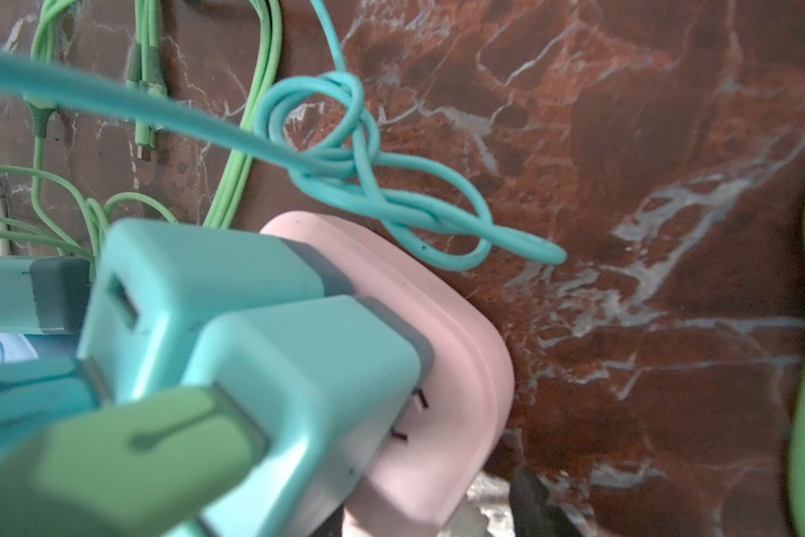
Question: If the photo were flipped upside down, which of the pink rounded power strip at (407, 494) or the teal plug at (178, 274) would end up nearer the bottom edge?
A: the pink rounded power strip
B: the teal plug
Answer: B: the teal plug

Question: Is the horizontal gap from the teal plug at (178, 274) to the right edge bigger than half the image width?
A: yes
B: no
Answer: A: yes

Question: If the pink rounded power strip at (407, 494) gets picked up only if it is not farther from the camera than the teal plug at (178, 274), does the pink rounded power strip at (407, 494) get picked up?
A: yes
B: no
Answer: B: no

Question: Counting pixel columns from the left edge, does the teal plug at (178, 274) come after the middle column?
A: yes
B: no
Answer: B: no

Question: With image rows numbered from the top starting at zero, is the row number of the teal plug at (178, 274) larger than that of the pink rounded power strip at (407, 494)?
A: yes
B: no
Answer: B: no

Question: To stretch a string straight from the camera to one object, which needs the shorter string, the teal plug at (178, 274) or the pink rounded power strip at (407, 494)?
A: the pink rounded power strip
B: the teal plug
Answer: B: the teal plug

